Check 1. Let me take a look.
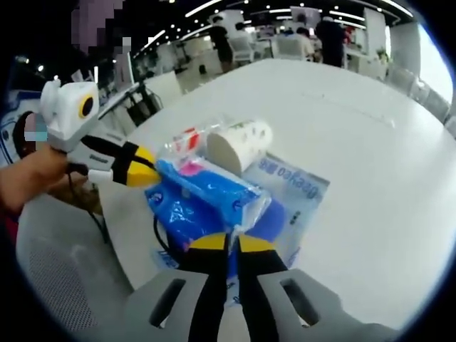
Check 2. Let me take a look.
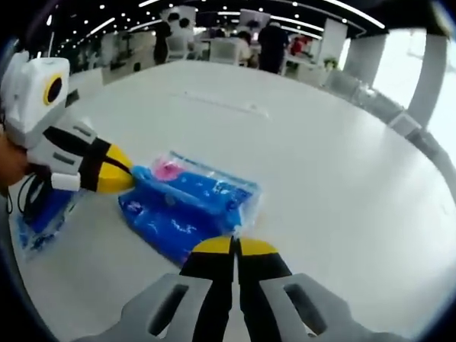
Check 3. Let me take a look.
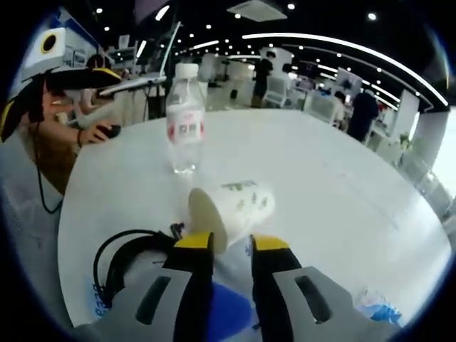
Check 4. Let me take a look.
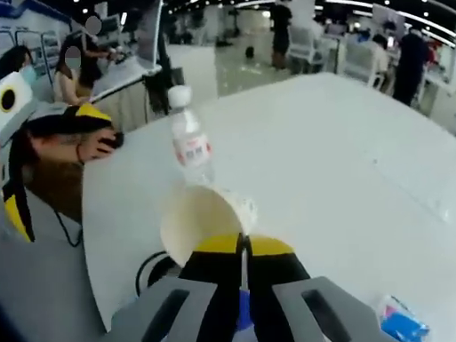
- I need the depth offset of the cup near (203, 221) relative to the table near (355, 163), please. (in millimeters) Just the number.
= -204
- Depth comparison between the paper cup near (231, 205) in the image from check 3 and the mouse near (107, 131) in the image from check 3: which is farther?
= mouse
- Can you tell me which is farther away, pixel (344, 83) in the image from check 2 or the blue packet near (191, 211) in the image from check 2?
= pixel (344, 83) in the image from check 2
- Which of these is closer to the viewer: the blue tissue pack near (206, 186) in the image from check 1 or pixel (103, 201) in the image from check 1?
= blue tissue pack near (206, 186) in the image from check 1
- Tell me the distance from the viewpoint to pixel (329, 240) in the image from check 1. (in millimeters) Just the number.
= 132
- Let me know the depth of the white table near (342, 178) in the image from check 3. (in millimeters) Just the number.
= 304
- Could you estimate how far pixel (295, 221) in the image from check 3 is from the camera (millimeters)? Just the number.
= 197
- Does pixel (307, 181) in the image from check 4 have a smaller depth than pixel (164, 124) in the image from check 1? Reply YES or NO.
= YES
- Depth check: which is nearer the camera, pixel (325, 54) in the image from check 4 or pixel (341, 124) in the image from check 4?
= pixel (341, 124) in the image from check 4
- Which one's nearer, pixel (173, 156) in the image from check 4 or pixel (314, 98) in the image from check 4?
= pixel (173, 156) in the image from check 4
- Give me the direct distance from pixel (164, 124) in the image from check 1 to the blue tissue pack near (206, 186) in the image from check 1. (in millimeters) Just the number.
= 355
